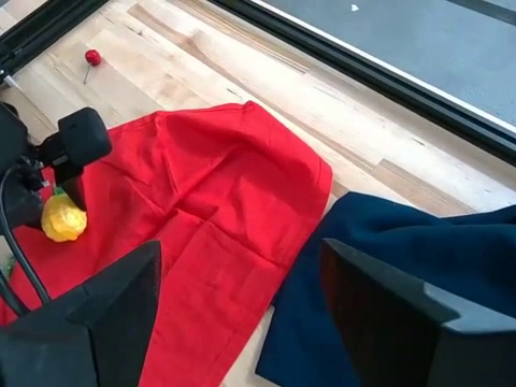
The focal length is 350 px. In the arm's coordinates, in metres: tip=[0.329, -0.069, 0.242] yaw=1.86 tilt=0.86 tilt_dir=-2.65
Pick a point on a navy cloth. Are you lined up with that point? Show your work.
Navy cloth: pixel (478, 254)
Where the gripper would land if lowered straight down: (283, 332)
Gap right in the picture ~ 0.173 m
Gap up in the picture ~ 0.059 m
Picture right, in the arm's axes = (cos(yaw), sin(yaw)) = (cos(1.86), sin(1.86)) = (-0.285, 0.958)
Picture up, in the arm's axes = (-sin(yaw), cos(yaw)) = (-0.958, -0.285)
Move = gap right * picture right + gap up * picture up = 0.173 * (-0.285, 0.958) + 0.059 * (-0.958, -0.285) = (-0.106, 0.149) m
Target = tip + move = (0.329, -0.069) + (-0.106, 0.149) = (0.223, 0.080) m
Distance to move = sqrt((-0.106)**2 + 0.149**2) = 0.183 m
Lined up (within 0.02 m)? 0.183 >= 0.02, so no
